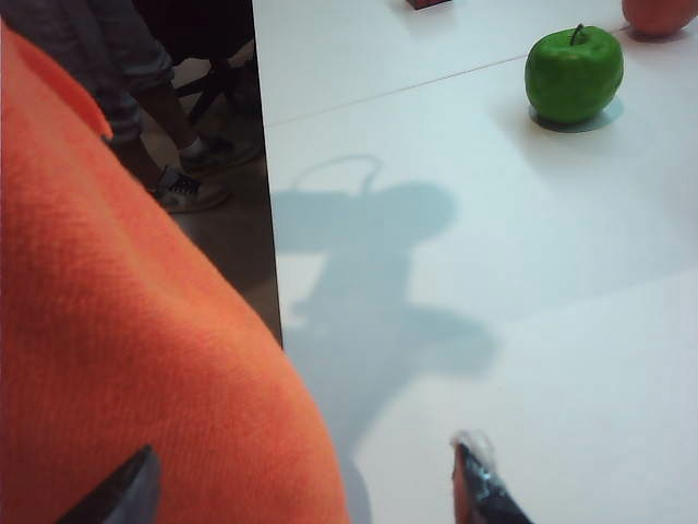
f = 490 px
Could you check if point (549,486) is closer to the camera than 35 cm? True or false? -> true
Could you check if point (389,374) is closer to the camera than 70 cm? True or false? -> true
Could you check if point (287,80) is closer to the camera than 80 cm? True or false? -> true
Could you check if point (312,293) is closer to the camera than 20 cm? True or false? -> false
Could you check if point (447,371) is closer to the camera than 17 cm? True or false? -> false
